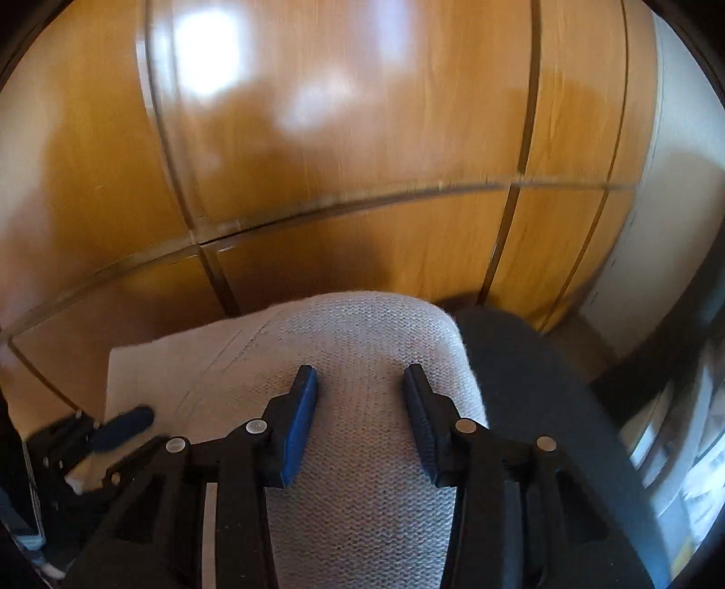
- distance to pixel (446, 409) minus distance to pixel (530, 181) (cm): -26.3
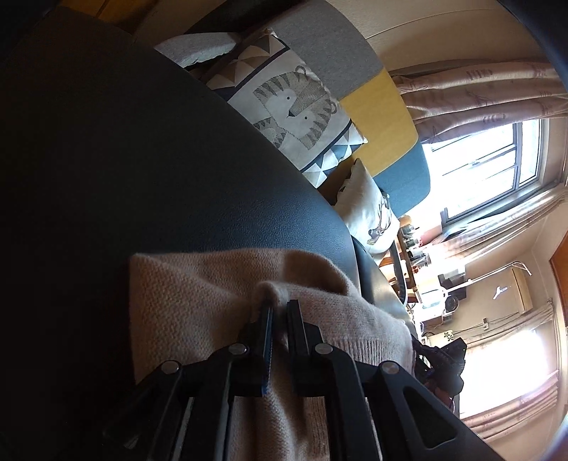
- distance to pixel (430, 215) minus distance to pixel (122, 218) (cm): 136.1
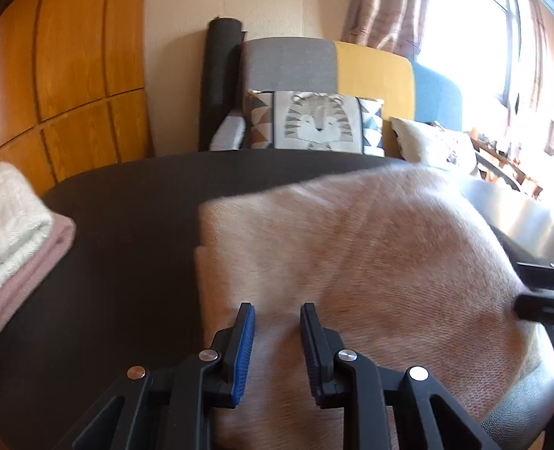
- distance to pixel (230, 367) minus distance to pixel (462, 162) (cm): -72.4
